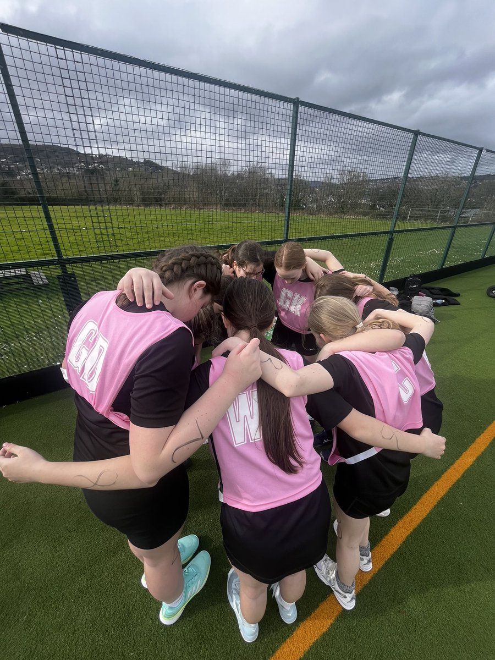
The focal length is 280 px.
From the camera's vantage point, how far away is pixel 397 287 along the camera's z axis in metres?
7.05

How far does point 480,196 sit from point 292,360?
10.3 metres

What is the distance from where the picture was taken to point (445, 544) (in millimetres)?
1965

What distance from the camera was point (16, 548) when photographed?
76.1 inches

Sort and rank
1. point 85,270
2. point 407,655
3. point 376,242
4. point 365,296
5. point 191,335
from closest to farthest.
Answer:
1. point 191,335
2. point 407,655
3. point 365,296
4. point 85,270
5. point 376,242

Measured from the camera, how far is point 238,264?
8.33ft

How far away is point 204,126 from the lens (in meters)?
3.16

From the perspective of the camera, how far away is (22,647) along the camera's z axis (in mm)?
1500

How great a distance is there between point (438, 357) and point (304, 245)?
108 inches

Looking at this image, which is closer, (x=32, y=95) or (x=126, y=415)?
(x=126, y=415)

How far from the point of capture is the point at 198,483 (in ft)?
7.91

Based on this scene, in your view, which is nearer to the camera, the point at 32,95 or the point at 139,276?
the point at 139,276

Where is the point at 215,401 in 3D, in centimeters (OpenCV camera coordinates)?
(-11, 25, 98)

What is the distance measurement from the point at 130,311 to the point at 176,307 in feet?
0.80

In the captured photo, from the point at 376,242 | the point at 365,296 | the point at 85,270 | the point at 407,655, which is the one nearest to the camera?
the point at 407,655

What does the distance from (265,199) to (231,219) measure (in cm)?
58

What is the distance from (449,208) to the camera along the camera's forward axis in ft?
24.6

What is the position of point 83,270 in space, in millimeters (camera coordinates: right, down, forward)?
(-1811, -652, 3139)

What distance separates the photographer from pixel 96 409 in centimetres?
106

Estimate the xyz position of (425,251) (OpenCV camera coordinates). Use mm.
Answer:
(5150, -2269, 8234)

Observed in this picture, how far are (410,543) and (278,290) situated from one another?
2297mm

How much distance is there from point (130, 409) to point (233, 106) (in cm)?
371

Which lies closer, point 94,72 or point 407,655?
point 407,655
